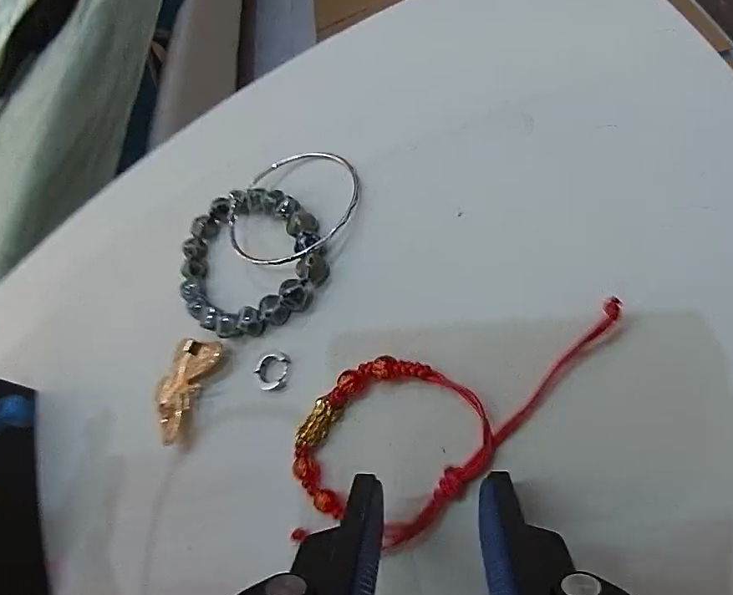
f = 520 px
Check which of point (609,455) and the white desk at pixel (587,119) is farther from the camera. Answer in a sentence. Checking point (609,455) against the white desk at pixel (587,119), the farther from the camera turns out to be the white desk at pixel (587,119).
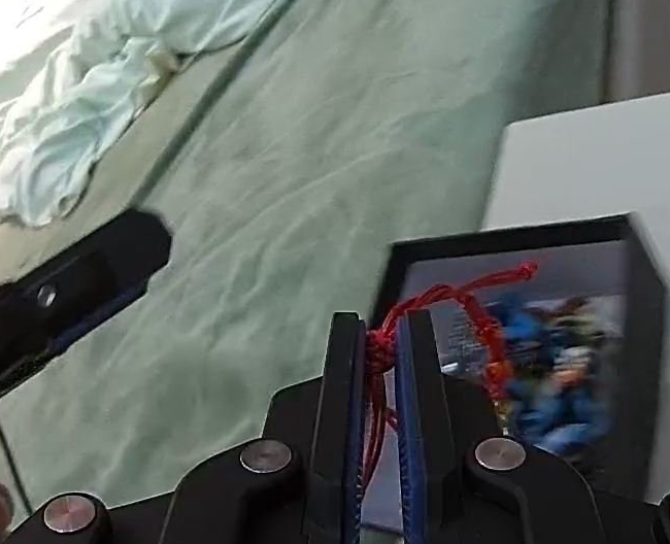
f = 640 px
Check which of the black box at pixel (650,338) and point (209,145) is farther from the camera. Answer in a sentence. Checking the black box at pixel (650,338) against point (209,145), the farther from the camera turns out to be point (209,145).
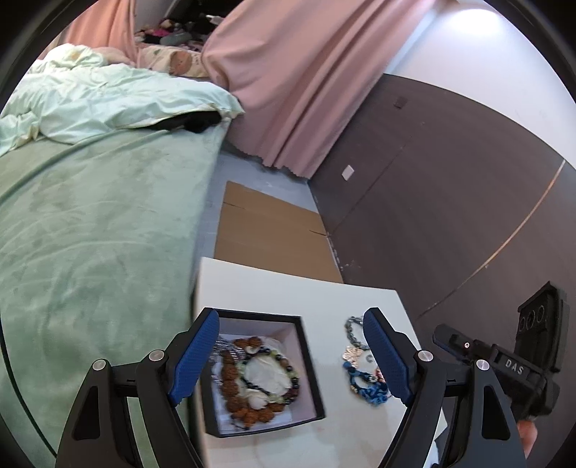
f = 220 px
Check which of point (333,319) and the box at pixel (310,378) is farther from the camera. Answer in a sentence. Checking point (333,319) against the box at pixel (310,378), the farther from the camera turns out to be point (333,319).
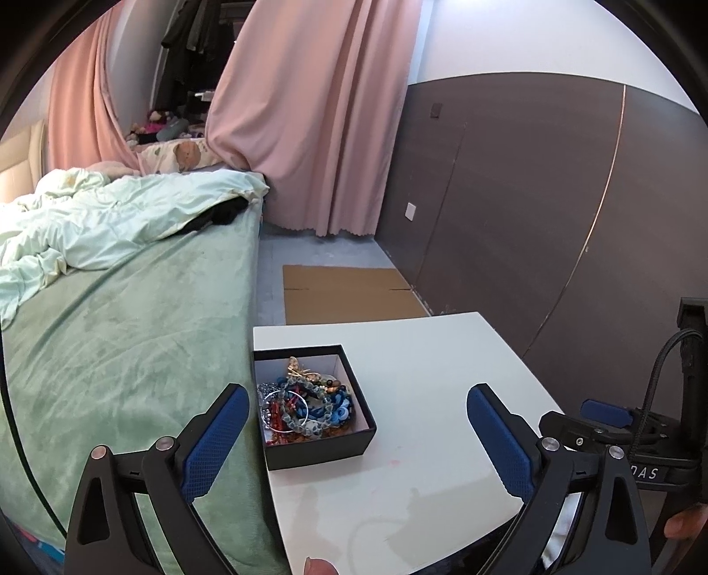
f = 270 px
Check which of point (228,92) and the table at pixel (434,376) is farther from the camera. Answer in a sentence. Checking point (228,92) against the table at pixel (434,376), the farther from the camera turns out to be point (228,92).
